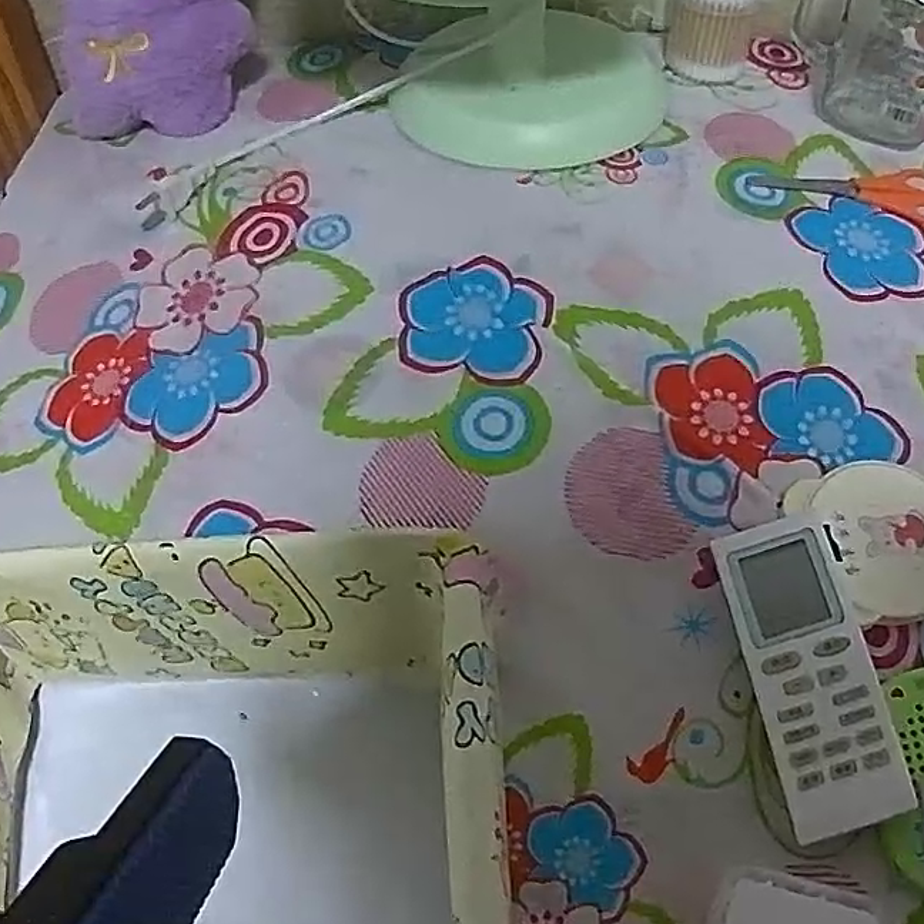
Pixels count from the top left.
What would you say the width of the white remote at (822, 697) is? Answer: 4.3 cm.
